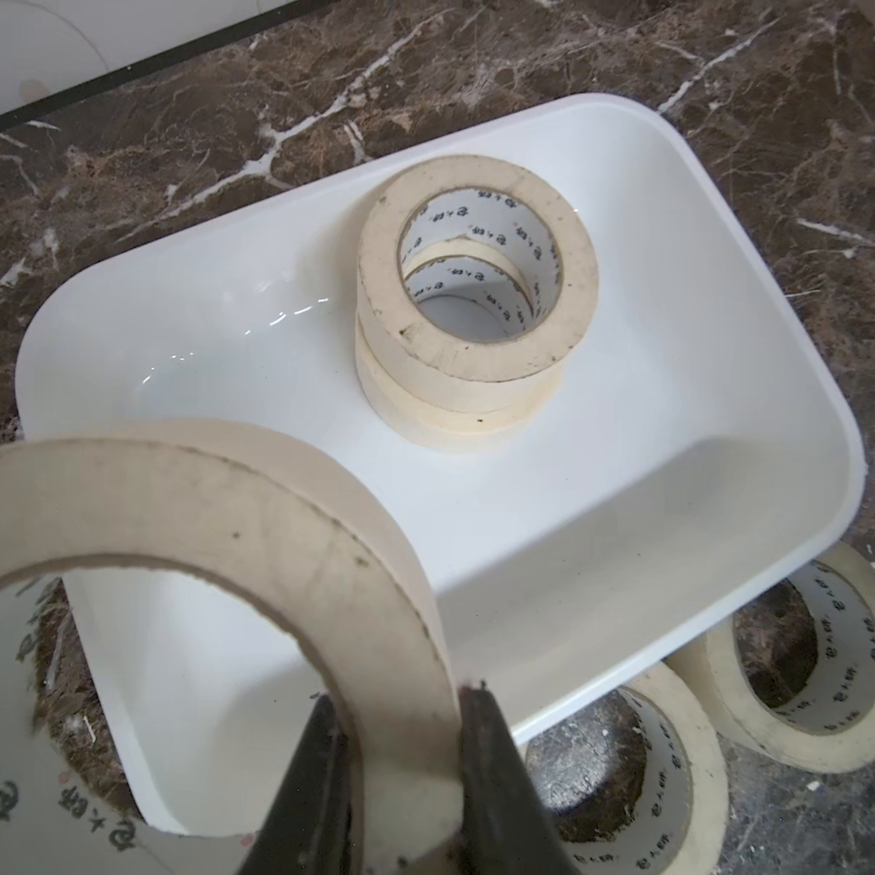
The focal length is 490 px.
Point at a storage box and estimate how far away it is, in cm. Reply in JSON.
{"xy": [691, 493], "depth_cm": 29.6}
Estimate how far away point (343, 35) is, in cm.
35.6
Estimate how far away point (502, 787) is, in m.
0.07
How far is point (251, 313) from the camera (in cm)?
28.5
